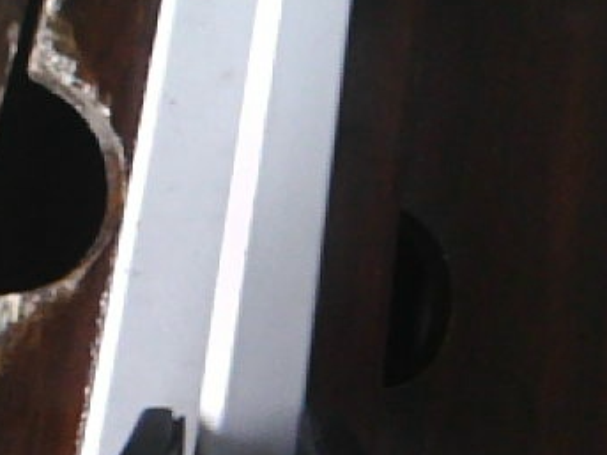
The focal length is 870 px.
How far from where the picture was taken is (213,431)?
0.327 feet

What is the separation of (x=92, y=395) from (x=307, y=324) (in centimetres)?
4.8

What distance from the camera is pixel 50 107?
156 millimetres

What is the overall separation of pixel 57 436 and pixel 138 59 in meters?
0.07

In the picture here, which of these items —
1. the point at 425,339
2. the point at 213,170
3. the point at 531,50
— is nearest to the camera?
the point at 213,170

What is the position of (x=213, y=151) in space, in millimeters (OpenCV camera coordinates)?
(-15, -13, 146)

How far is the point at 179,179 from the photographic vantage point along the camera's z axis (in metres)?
0.14

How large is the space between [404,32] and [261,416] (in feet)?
0.35

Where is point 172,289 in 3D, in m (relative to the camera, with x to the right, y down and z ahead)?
(-0.021, 0.010, 0.140)

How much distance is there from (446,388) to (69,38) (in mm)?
104

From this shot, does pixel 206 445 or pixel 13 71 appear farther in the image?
pixel 13 71

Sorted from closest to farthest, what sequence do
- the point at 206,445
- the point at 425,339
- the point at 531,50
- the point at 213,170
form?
the point at 206,445 < the point at 213,170 < the point at 425,339 < the point at 531,50

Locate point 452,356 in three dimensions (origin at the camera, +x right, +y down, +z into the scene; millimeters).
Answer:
(32, 28, 189)

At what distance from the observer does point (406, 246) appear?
189mm

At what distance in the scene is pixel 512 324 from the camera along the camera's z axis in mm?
196

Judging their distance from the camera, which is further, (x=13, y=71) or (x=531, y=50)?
(x=531, y=50)

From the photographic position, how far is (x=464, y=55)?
0.20m

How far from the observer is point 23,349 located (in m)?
0.14

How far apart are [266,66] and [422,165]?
0.09 m

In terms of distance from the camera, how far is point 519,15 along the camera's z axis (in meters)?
0.21

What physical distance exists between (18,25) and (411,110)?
85 mm

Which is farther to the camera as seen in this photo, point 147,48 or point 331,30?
point 147,48

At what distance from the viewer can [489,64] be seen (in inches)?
8.03
